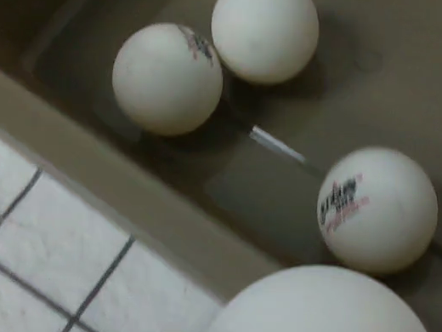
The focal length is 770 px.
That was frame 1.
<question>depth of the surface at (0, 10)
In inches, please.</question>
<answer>12.4 inches.</answer>
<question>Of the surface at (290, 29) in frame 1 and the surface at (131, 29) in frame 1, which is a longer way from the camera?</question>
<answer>The surface at (131, 29) in frame 1.</answer>
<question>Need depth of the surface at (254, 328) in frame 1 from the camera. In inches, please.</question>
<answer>4.4 inches.</answer>
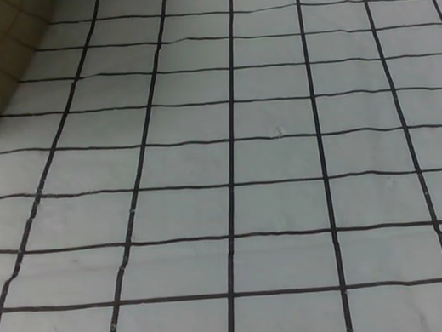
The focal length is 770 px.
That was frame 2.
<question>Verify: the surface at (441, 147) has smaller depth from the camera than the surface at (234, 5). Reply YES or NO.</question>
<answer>YES.</answer>
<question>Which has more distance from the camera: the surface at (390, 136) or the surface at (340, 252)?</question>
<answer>The surface at (390, 136).</answer>
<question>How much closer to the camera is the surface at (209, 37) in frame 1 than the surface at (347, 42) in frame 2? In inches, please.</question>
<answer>7.3 inches.</answer>
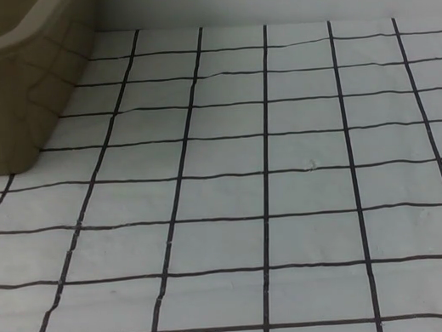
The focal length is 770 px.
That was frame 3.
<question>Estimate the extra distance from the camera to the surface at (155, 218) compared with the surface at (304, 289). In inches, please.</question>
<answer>2.3 inches.</answer>
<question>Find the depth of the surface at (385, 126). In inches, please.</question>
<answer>18.0 inches.</answer>
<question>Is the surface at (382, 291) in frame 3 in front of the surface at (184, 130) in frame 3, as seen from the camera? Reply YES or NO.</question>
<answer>YES.</answer>
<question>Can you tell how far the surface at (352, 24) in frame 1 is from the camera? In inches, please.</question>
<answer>12.4 inches.</answer>
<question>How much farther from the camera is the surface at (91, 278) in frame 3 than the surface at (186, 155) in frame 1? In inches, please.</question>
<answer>2.9 inches.</answer>
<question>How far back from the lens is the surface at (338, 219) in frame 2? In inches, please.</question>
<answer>14.4 inches.</answer>
